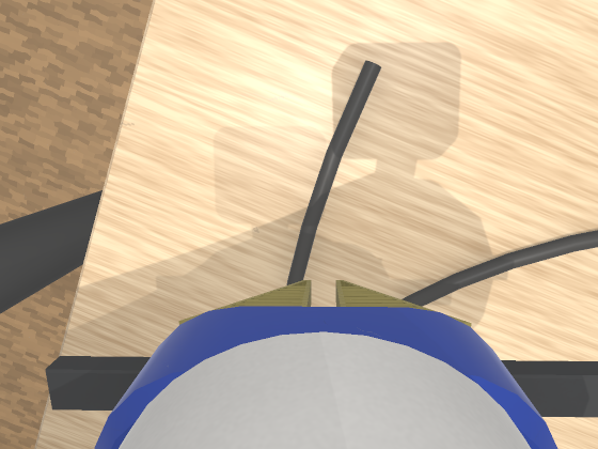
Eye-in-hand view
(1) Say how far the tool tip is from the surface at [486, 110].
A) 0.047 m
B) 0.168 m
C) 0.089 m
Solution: C
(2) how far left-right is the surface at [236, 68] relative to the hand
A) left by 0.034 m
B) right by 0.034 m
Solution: A
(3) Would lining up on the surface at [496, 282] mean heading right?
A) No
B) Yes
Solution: B
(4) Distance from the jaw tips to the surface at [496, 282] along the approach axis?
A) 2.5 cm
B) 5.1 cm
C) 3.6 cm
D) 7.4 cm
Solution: A
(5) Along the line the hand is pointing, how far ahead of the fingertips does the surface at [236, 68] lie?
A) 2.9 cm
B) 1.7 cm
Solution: A
